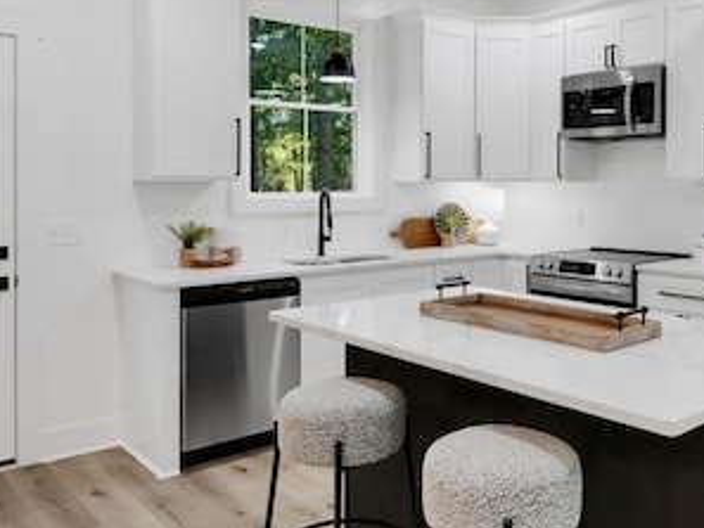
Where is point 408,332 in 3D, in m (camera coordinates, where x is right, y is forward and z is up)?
(0.17, 2.35, -0.20)

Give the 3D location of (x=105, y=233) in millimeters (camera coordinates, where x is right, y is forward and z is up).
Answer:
(-1262, 4345, 157)

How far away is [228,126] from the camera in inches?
174

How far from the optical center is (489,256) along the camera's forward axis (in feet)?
17.0

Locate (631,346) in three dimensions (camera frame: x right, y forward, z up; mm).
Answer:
(757, 2110, -224)

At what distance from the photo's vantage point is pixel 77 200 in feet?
14.0

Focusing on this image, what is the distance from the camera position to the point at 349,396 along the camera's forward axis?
232 cm

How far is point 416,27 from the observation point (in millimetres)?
5161

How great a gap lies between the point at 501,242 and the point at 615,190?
3.21 ft

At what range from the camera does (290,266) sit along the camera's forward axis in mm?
4423

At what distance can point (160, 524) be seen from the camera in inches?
133

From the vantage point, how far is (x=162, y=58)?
4.20 meters

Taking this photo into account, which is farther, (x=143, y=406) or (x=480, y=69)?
(x=480, y=69)

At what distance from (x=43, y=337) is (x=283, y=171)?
1673mm

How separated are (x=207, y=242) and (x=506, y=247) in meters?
2.16

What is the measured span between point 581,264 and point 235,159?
2039mm

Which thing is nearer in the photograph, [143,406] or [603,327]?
[603,327]

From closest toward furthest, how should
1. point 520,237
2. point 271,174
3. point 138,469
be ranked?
point 138,469
point 271,174
point 520,237

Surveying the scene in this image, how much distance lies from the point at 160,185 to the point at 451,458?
10.0 ft

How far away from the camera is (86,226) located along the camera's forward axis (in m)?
4.29

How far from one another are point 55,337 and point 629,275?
9.97 feet

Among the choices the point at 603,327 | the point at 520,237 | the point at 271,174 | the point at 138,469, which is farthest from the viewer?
the point at 520,237

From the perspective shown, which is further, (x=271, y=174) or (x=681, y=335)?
(x=271, y=174)
